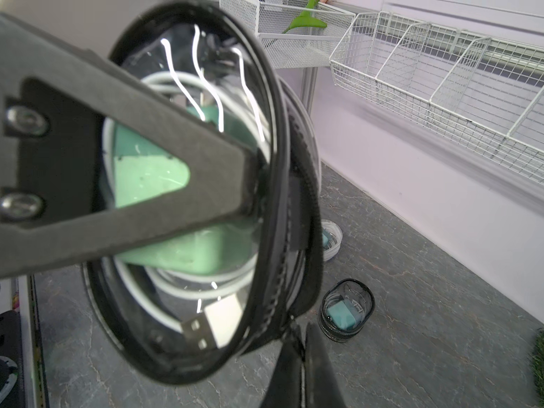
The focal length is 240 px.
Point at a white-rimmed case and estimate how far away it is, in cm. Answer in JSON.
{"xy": [332, 238], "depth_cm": 52.6}
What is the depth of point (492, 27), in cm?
40.3
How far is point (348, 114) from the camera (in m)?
0.698
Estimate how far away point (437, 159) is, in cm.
55.2
